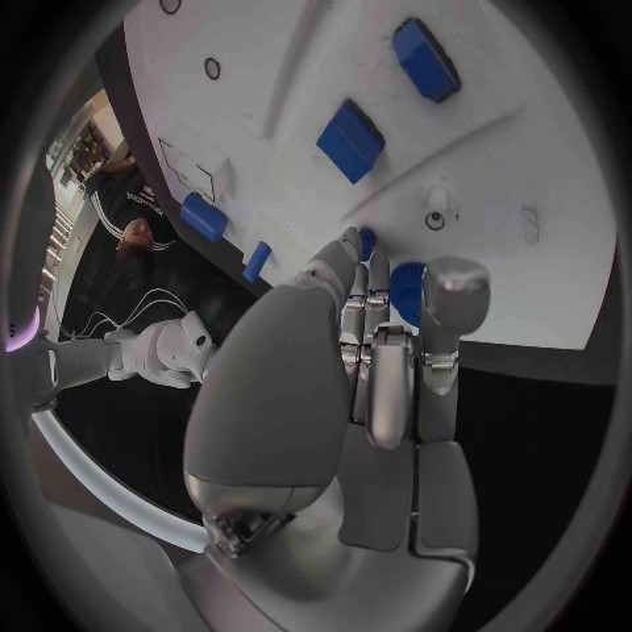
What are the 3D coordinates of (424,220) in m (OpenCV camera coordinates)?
(0.062, -0.045, 0.088)

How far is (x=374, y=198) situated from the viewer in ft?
0.313

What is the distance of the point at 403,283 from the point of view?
12.3 cm

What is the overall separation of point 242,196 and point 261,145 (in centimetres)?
7.1

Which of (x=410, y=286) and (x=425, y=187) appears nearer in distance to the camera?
(x=425, y=187)

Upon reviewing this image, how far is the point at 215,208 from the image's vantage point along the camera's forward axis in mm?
197

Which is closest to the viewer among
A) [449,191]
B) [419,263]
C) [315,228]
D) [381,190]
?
[449,191]

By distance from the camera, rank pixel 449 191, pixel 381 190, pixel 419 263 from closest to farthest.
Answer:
pixel 449 191, pixel 381 190, pixel 419 263

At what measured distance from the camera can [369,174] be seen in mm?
78

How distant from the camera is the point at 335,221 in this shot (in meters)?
0.120

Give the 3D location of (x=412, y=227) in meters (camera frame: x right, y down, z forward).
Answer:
(0.058, -0.044, 0.096)

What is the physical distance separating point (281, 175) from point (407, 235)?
0.096 metres

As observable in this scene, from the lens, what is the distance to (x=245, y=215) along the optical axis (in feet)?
0.613

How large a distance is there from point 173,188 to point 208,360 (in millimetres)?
252

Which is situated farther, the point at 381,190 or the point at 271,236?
the point at 271,236

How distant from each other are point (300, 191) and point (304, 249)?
7.1 cm

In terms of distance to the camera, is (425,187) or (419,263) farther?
(419,263)

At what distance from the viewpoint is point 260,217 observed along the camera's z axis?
0.537 ft

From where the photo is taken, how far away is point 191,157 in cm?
10.5

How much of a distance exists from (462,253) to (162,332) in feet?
1.405

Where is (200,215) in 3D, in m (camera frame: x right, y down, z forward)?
(-0.151, -0.104, 0.186)

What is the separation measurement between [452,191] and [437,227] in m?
0.018

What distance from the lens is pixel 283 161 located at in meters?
0.093
